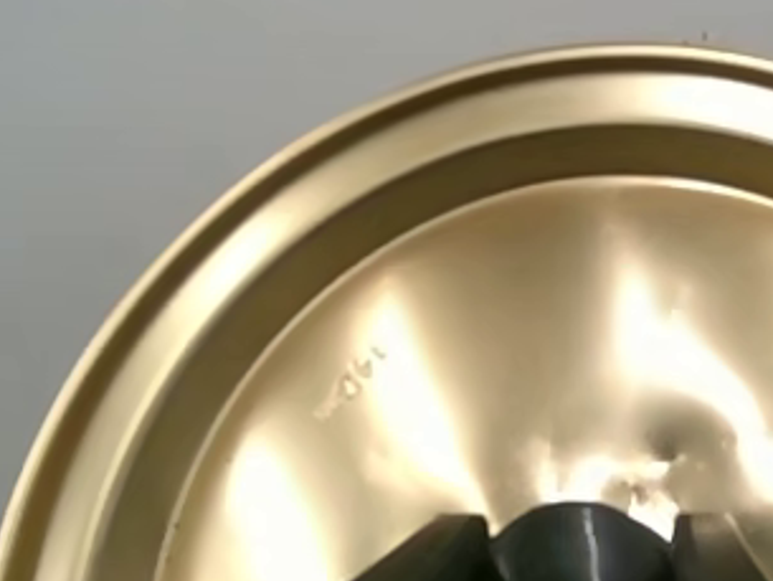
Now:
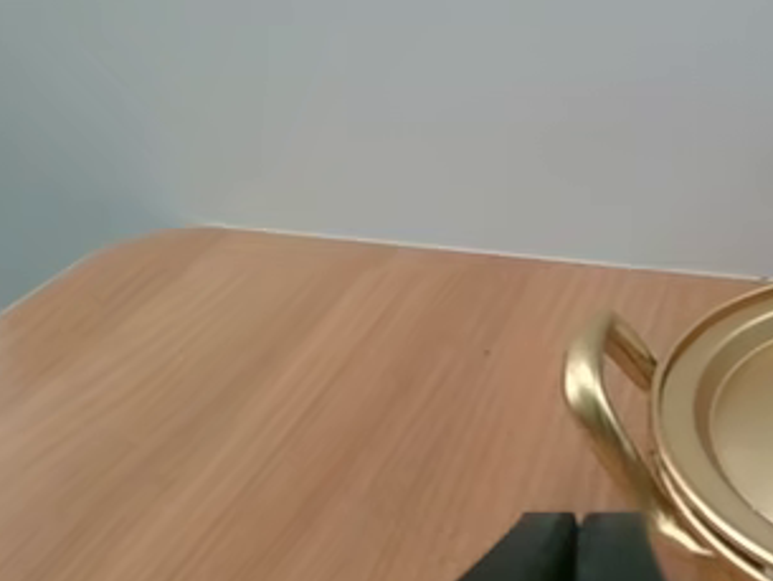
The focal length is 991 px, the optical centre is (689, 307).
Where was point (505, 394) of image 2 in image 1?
out of view
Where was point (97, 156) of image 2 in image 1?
out of view
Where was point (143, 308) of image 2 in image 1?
out of view
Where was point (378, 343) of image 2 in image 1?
out of view
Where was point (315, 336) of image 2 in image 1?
out of view
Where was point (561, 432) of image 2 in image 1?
out of view
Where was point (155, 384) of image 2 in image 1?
out of view
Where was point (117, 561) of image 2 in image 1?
out of view
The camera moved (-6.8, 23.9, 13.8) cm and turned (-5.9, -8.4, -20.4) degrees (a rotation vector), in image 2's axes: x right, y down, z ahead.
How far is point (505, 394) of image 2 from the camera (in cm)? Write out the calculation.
Match in image 1: out of view, so can't triangulate
Estimated depth ≈ 39.8 cm
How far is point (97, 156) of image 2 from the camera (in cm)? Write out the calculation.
Match in image 1: out of view, so can't triangulate
Estimated depth ≈ 51.6 cm
